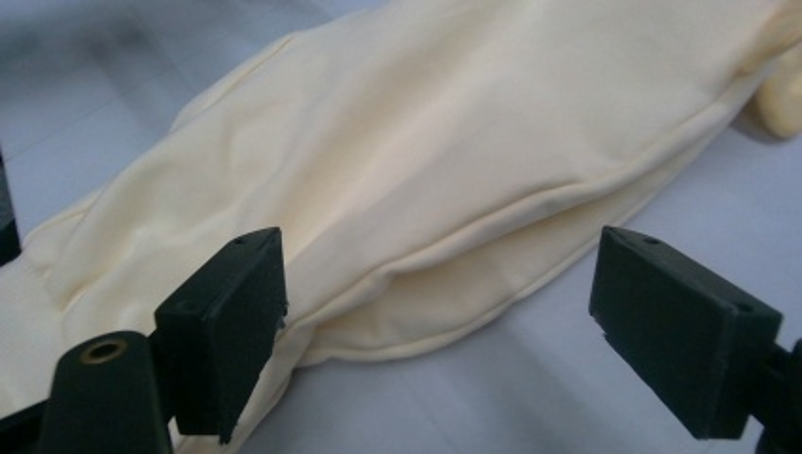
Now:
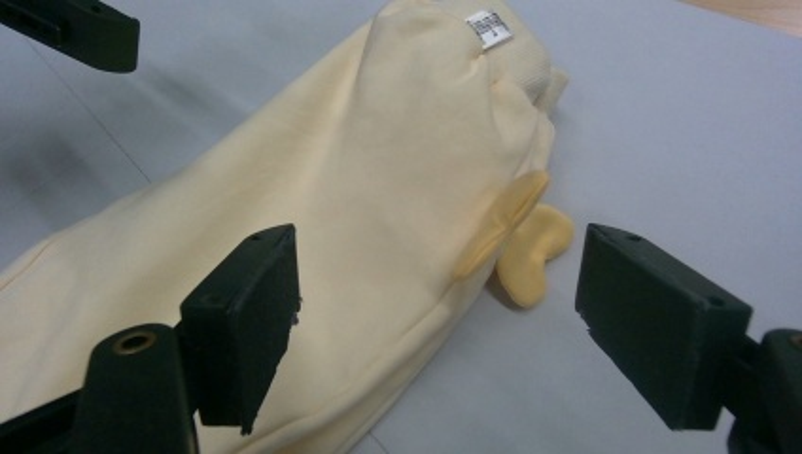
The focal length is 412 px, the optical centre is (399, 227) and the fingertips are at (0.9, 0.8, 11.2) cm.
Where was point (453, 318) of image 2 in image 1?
[722, 123]
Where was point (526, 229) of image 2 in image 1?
[792, 59]
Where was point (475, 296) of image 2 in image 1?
[738, 112]
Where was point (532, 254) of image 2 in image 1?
[792, 86]
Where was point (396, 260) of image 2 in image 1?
[655, 69]
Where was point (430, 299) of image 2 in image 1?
[705, 98]
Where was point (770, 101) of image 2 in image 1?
out of view
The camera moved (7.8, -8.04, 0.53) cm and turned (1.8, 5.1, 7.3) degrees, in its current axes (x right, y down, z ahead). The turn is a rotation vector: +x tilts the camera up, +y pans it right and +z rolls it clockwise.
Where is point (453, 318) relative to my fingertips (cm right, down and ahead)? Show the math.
In image 1: (722, 123)
Lens distortion: small
Without the rotation = (722, 123) rotated by (-1.8, -5.1, -7.3) degrees = (651, 107)
Shift in y = 107 - 318 = -211 px
Pixels from centre = 107 - 227 = -120 px
Depth = (focal length · move down - pixels from centre · move ahead) / shift = (412 · (-8.04) - (-120) · 0.53) / (-211) = (-3312.48 - (-63.6)) / (-211) = -3248.88 / (-211) = 15.4 cm
Right of the camera = (x - centre x) · depth / focal length = (453 - 399) · 15.4 / 412 = 2.0 cm
Down from the camera = (y - centre y) · depth / focal length = (318 - 227) · 15.4 / 412 = 3.4 cm
From the fingertips = (right, down, depth) - fingertips = (2.0, 3.4, 15.4) - (0.9, 0.8, 11.2) = (1.1, 2.6, 4.2) cm
Would the fingertips close on that exact spot? no
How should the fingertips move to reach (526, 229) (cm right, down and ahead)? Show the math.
In image 1: (792, 59)
Lens distortion: small
Without the rotation = (792, 59) rotated by (-1.8, -5.1, -7.3) degrees = (702, 43)
Shift in y = 43 - 229 = -186 px
Pixels from centre = 43 - 227 = -184 px
Depth = (focal length · move down - pixels from centre · move ahead) / shift = (412 · (-8.04) - (-184) · 0.53) / (-186) = (-3312.48 - (-97.52)) / (-186) = -3214.96 / (-186) = 17.3 cm
Right of the camera = (x - centre x) · depth / focal length = (526 - 399) · 17.3 / 412 = 5.3 cm
Down from the camera = (y - centre y) · depth / focal length = (229 - 227) · 17.3 / 412 = 0.1 cm
From the fingertips = (right, down, depth) - fingertips = (5.3, 0.1, 17.3) - (0.9, 0.8, 11.2) = (4.4, -0.7, 6.1) cm
Would the fingertips close on that exact spot? no
